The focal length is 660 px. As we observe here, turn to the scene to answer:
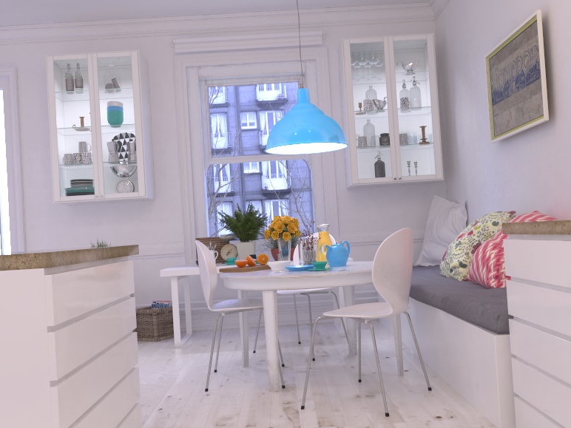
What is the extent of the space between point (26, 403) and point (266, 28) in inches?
194

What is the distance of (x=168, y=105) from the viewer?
618 centimetres

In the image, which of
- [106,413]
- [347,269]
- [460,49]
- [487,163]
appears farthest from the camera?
[460,49]

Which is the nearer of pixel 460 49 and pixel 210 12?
pixel 460 49

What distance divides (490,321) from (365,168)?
126 inches

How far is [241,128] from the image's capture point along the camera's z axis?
20.8 feet

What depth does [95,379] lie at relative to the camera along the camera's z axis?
2.24 metres

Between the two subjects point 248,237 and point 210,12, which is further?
point 210,12

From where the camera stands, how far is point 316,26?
621cm

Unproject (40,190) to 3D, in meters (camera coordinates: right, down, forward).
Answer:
(-2.29, -0.22, 6.15)

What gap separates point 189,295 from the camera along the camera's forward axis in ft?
19.0

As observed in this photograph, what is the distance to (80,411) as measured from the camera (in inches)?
81.1

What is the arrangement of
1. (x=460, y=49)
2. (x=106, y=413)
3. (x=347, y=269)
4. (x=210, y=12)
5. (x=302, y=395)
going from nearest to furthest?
(x=106, y=413), (x=302, y=395), (x=347, y=269), (x=460, y=49), (x=210, y=12)

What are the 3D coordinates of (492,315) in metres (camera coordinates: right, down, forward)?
(0.85, 0.42, 2.71)

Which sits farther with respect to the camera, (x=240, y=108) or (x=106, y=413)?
(x=240, y=108)

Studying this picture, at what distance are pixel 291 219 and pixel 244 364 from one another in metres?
0.99

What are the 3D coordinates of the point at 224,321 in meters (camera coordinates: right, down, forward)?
(-0.57, 1.01, 6.11)

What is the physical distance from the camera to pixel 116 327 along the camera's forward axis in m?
2.56

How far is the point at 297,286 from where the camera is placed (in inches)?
137

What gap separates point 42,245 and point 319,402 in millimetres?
3819

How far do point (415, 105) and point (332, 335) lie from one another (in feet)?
7.04

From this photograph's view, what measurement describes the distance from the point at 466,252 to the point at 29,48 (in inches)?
176

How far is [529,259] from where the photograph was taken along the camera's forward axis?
93.2 inches
